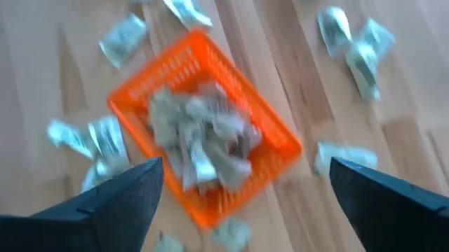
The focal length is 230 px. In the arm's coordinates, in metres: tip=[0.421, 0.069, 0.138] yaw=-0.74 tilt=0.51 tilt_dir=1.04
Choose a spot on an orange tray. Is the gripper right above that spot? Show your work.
Orange tray: pixel (192, 63)
Spot straight below the gripper: (253, 162)
Error right in the image: about -0.063 m
Error up in the image: about 0.106 m
Image right, in the arm's axes = (cos(yaw), sin(yaw)) = (cos(-0.74), sin(-0.74)) = (0.738, -0.674)
Image up, in the arm's axes = (-sin(yaw), cos(yaw)) = (0.674, 0.738)
Move = error right * image right + error up * image up = -0.063 * (0.738, -0.674) + 0.106 * (0.674, 0.738) = (0.025, 0.121) m
Goal = tip + move = (0.421, 0.069) + (0.025, 0.121) = (0.446, 0.190) m
Distance to move = sqrt(0.025^2 + 0.121^2) = 0.124 m
Lined up (within 0.02 m)? 0.124 >= 0.02, so no
